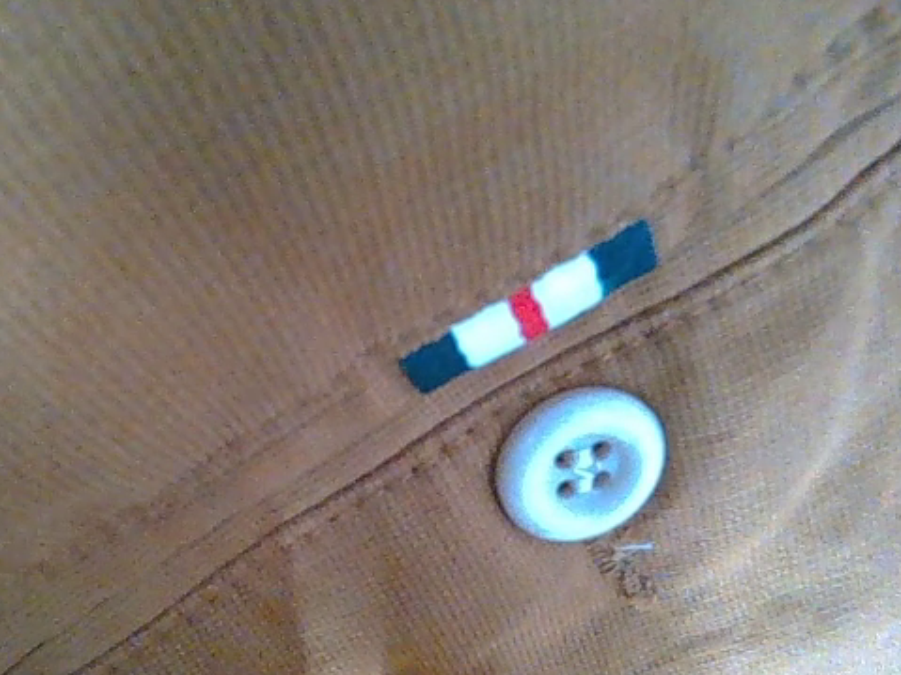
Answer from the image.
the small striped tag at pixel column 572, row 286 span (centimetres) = 2.5
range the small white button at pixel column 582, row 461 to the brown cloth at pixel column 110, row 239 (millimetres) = 49
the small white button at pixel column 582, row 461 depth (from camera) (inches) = 2.9
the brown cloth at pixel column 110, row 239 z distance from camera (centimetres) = 5.5
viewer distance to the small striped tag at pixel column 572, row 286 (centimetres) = 6.7
